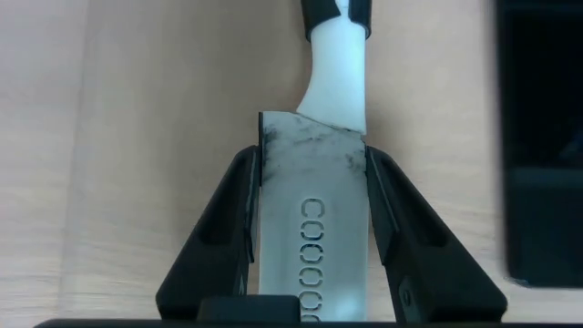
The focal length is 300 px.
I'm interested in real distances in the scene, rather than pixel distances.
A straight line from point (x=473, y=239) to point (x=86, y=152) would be 21.7 cm long.
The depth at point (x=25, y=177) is 15.8 cm.
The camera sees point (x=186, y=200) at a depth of 15.9 cm.
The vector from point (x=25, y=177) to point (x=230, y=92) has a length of 11.9 cm.
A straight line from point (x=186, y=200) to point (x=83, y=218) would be 5.5 cm long.
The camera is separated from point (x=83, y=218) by 15.6 cm.
